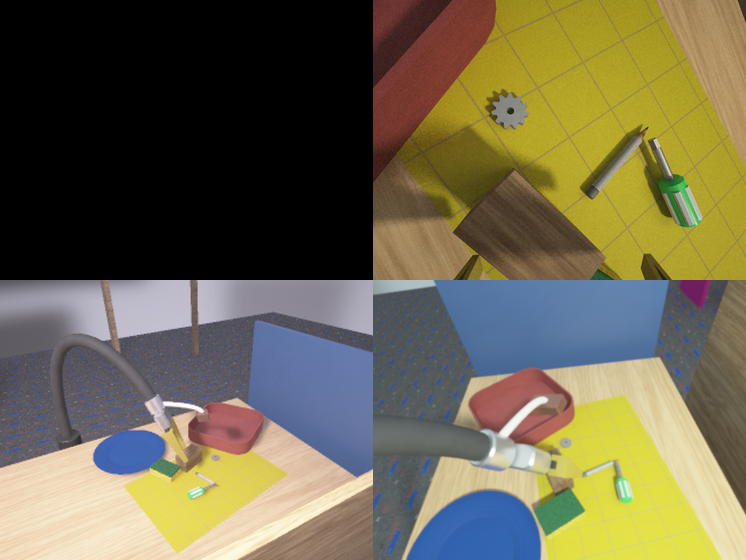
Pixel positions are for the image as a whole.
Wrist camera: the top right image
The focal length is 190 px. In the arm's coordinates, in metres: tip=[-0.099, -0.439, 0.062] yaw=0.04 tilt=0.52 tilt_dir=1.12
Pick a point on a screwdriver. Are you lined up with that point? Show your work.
Screwdriver: pixel (675, 192)
Going straight down, the gripper lands at: (561, 261)
Offset right in the picture ≈ 0.120 m
Offset up in the picture ≈ 0.032 m
Picture right, in the arm's axes = (cos(yaw), sin(yaw)) = (cos(0.04), sin(0.04)) = (0.999, 0.040)
Picture up, in the arm's axes = (-sin(yaw), cos(yaw)) = (-0.040, 0.999)
Move = offset right × picture right + offset up × picture up = 0.120 × (0.999, 0.040) + 0.032 × (-0.040, 0.999) = (0.119, 0.037) m
Target = tip + move = (-0.099, -0.439) + (0.119, 0.037) = (0.020, -0.402) m
Length of the move = √(0.119² + 0.037²) = 0.125 m
Lined up (within 0.02 m)? 0.125 ≥ 0.02, so no
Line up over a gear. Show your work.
Gear: pixel (508, 106)
Going straight down, the gripper lands at: (561, 261)
Offset right in the picture ≈ -0.035 m
Offset up in the picture ≈ 0.108 m
Picture right, in the arm's axes = (cos(yaw), sin(yaw)) = (cos(0.04), sin(0.04)) = (0.999, 0.040)
Picture up, in the arm's axes = (-sin(yaw), cos(yaw)) = (-0.040, 0.999)
Move = offset right × picture right + offset up × picture up = -0.035 × (0.999, 0.040) + 0.108 × (-0.040, 0.999) = (-0.039, 0.106) m
Target = tip + move = (-0.099, -0.439) + (-0.039, 0.106) = (-0.138, -0.333) m
Length of the move = √((-0.039)² + 0.106²) = 0.113 m
Lined up before moving (within 0.02 m)? 0.113 ≥ 0.02, so no
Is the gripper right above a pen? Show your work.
Pen: pixel (615, 165)
Going straight down, the gripper lands at: (561, 261)
Offset right in the picture ≈ 0.064 m
Offset up in the picture ≈ 0.058 m
Picture right, in the arm's axes = (cos(yaw), sin(yaw)) = (cos(0.04), sin(0.04)) = (0.999, 0.040)
Picture up, in the arm's axes = (-sin(yaw), cos(yaw)) = (-0.040, 0.999)
Move = offset right × picture right + offset up × picture up = 0.064 × (0.999, 0.040) + 0.058 × (-0.040, 0.999) = (0.062, 0.061) m
Target = tip + move = (-0.099, -0.439) + (0.062, 0.061) = (-0.037, -0.378) m
Length of the move = √(0.062² + 0.061²) = 0.087 m
Lined up (within 0.02 m)? 0.087 ≥ 0.02, so no
